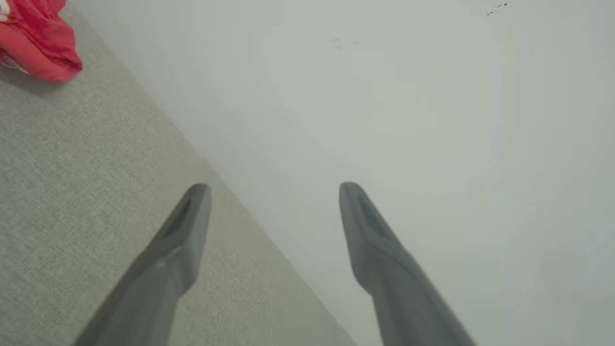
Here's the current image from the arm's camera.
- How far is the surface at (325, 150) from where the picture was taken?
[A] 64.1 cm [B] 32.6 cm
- [A] 64.1 cm
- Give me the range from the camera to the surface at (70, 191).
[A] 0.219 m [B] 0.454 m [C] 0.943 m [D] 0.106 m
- [A] 0.219 m
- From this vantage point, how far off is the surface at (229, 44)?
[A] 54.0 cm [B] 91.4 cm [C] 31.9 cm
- [A] 54.0 cm
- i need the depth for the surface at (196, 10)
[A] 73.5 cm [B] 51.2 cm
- [B] 51.2 cm
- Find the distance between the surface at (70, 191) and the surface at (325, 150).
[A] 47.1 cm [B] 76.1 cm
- [A] 47.1 cm
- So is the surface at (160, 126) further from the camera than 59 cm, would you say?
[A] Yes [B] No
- [B] No
